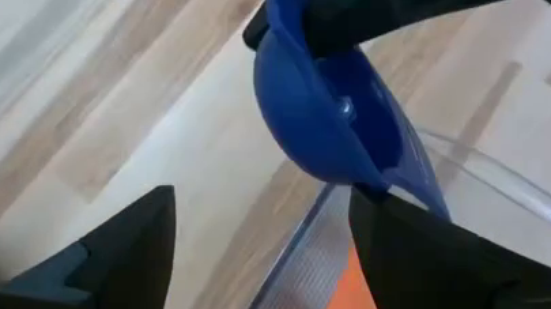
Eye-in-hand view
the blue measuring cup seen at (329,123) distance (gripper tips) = 2.7 centimeters
